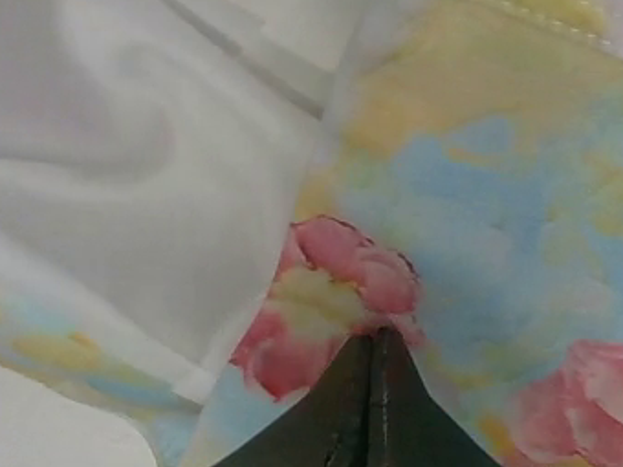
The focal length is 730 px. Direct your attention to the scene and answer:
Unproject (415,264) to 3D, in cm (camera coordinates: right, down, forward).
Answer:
(2.1, 0.6, 14.4)

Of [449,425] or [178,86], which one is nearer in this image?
[449,425]

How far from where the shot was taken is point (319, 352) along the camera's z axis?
0.486 ft

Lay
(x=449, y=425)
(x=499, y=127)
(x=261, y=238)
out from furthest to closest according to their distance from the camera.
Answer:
(x=261, y=238) > (x=499, y=127) > (x=449, y=425)

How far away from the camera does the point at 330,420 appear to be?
95 mm

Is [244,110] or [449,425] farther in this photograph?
[244,110]

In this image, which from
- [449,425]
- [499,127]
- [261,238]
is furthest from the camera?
[261,238]

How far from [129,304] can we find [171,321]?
1.1 centimetres

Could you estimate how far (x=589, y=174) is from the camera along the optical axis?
0.135 m

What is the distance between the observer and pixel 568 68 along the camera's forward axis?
13.5cm

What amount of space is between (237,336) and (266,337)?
0.030m

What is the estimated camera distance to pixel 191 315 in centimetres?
18.0

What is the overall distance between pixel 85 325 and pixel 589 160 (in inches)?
4.72

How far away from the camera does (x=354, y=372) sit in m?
0.116

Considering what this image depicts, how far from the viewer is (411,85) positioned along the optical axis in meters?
0.140

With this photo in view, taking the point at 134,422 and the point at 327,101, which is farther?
the point at 134,422

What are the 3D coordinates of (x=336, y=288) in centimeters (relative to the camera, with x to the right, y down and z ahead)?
(0.5, 1.1, 14.8)

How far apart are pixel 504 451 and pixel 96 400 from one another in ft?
0.341

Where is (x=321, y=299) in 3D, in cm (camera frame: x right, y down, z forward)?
(0.2, 1.4, 14.8)

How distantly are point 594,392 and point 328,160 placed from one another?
0.234 feet

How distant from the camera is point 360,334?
0.480ft

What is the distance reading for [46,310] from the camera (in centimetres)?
17.4
